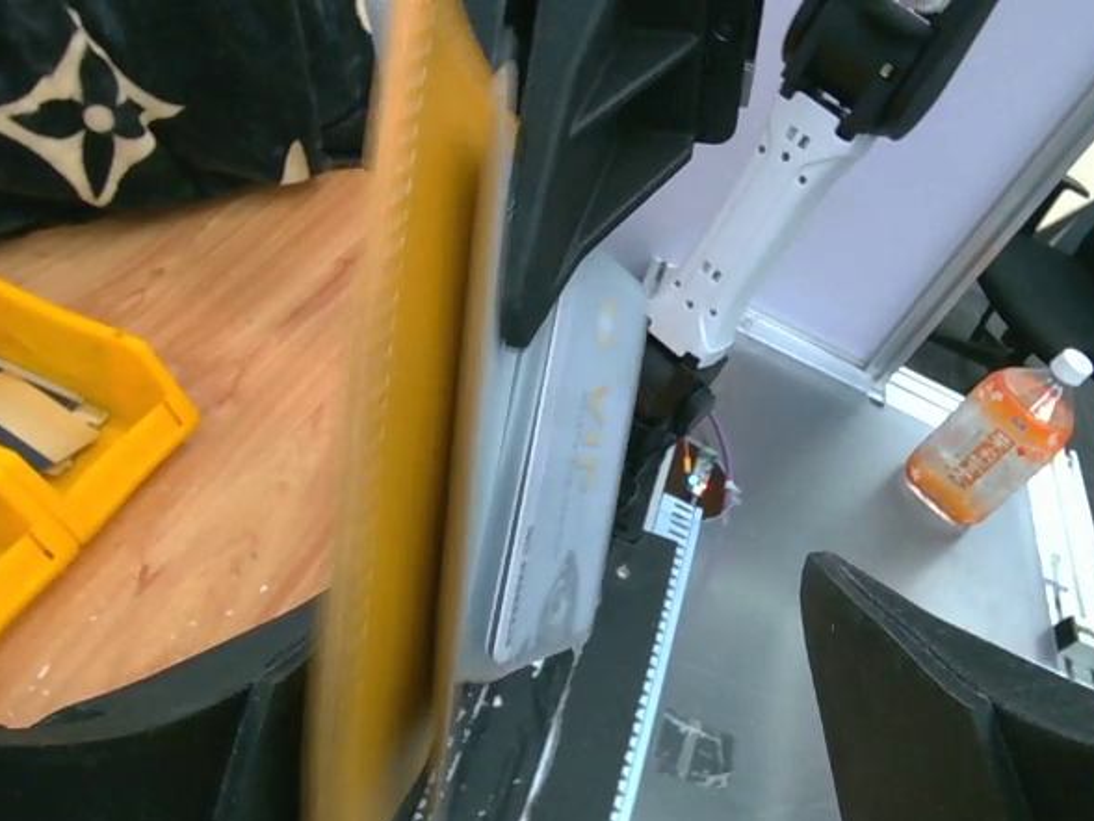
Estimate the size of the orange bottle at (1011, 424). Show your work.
Real span: about 19.9 cm
Endpoints: (930, 506), (1081, 355)
Span in pixels = sqrt((1081 - 930)^2 + (506 - 355)^2) = 214 px
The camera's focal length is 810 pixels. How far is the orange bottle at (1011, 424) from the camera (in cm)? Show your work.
Depth = focal length * real span / span in pixels = 810 * 19.9 / 214 = 75.3 cm
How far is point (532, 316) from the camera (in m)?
0.133
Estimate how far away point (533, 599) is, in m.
0.150
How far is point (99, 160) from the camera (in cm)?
60.3
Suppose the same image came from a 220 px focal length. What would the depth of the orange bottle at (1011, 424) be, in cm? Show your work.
Depth = focal length * real span / span in pixels = 220 * 19.9 / 214 = 20.5 cm
